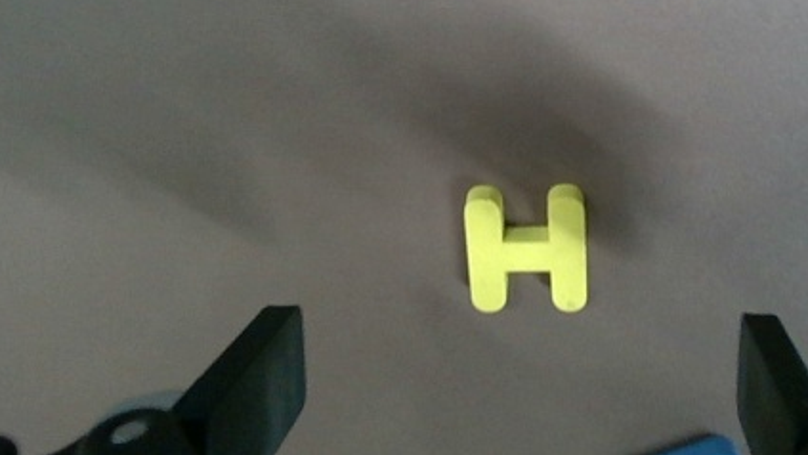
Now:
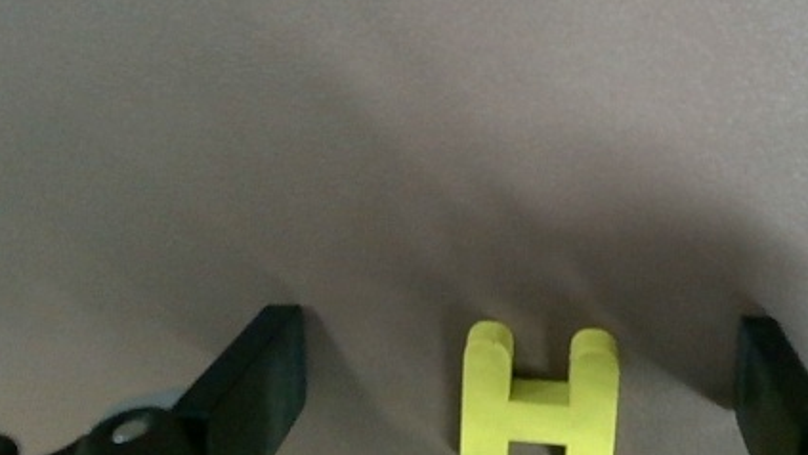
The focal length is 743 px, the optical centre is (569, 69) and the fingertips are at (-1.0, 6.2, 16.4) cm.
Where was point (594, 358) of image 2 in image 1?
[565, 206]
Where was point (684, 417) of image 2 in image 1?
[642, 243]
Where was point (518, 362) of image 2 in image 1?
[507, 212]
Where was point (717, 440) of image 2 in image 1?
[670, 260]
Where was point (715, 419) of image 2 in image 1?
[666, 242]
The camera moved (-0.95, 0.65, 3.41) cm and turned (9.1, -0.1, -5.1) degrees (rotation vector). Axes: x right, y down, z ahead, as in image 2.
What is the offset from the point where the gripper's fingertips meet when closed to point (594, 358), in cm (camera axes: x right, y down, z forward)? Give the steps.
In image 1: (565, 206)
Lens distortion: small
Without the rotation = (565, 206) rotated by (-9.1, 0.1, 5.1) degrees = (548, 332)
Parallax in x = 548 - 594 = -46 px
Pixels from centre = 548 - 569 = -21 px
Depth = (focal length * move right - pixels from centre * move ahead) / parallax = (743 * (-0.95) - (-21) * 3.41) / (-46) = (-705.85 - (-71.61)) / (-46) = -634.24 / (-46) = 13.8 cm
Right of the camera = (x - centre x) * depth / focal length = (594 - 569) * 13.8 / 743 = 0.5 cm
Down from the camera = (y - centre y) * depth / focal length = (358 - 69) * 13.8 / 743 = 5.4 cm
From the fingertips = (right, down, depth) - fingertips = (0.5, 5.4, 13.8) - (-1.0, 6.2, 16.4) = (1.5, -0.8, -2.6) cm
Between the fingers? maybe
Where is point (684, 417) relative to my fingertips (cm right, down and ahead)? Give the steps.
In image 1: (642, 243)
Lens distortion: small
Without the rotation = (642, 243) rotated by (-9.1, 0.1, 5.1) degrees = (625, 380)
Parallax in x = 625 - 684 = -59 px
Pixels from centre = 625 - 569 = 56 px
Depth = (focal length * move right - pixels from centre * move ahead) / parallax = (743 * (-0.95) - 56 * 3.41) / (-59) = (-705.85 - 190.96) / (-59) = -896.81 / (-59) = 15.2 cm
Right of the camera = (x - centre x) * depth / focal length = (684 - 569) * 15.2 / 743 = 2.4 cm
Down from the camera = (y - centre y) * depth / focal length = (417 - 69) * 15.2 / 743 = 7.1 cm
From the fingertips = (right, down, depth) - fingertips = (2.4, 7.1, 15.2) - (-1.0, 6.2, 16.4) = (3.4, 0.9, -1.2) cm
Between the fingers? maybe
